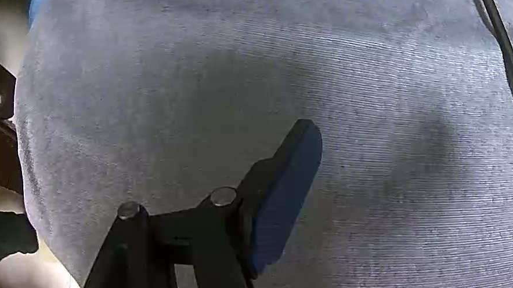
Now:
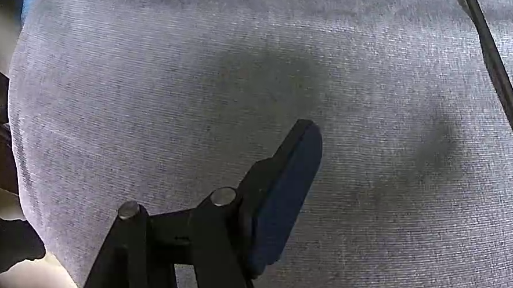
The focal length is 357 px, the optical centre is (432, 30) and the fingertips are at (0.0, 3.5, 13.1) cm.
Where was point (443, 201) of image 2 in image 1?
[469, 215]
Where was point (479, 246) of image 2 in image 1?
[501, 259]
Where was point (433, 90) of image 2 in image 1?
[459, 108]
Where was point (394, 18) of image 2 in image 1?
[422, 35]
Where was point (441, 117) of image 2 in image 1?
[467, 134]
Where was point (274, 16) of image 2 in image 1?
[304, 28]
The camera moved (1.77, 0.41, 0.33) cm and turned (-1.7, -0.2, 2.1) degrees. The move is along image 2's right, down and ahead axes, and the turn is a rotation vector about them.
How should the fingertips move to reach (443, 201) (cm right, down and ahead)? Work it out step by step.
Match in image 1: (469, 215)
Lens distortion: too large to triangulate
Estimated depth ~ 16.7 cm
Right of the camera ~ 0.6 cm
Down from the camera ~ 8.7 cm
From the fingertips = (right, down, depth) - fingertips = (0.6, 8.7, 16.7) - (0.0, 3.5, 13.1) = (0.6, 5.2, 3.6) cm
Would the fingertips close on that exact spot? no
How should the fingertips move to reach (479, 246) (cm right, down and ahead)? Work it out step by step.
Match in image 1: (501, 259)
Lens distortion: too large to triangulate
Estimated depth ~ 15.8 cm
Right of the camera ~ 2.4 cm
Down from the camera ~ 11.1 cm
From the fingertips = (right, down, depth) - fingertips = (2.4, 11.1, 15.8) - (0.0, 3.5, 13.1) = (2.4, 7.6, 2.7) cm
Would the fingertips close on that exact spot? no
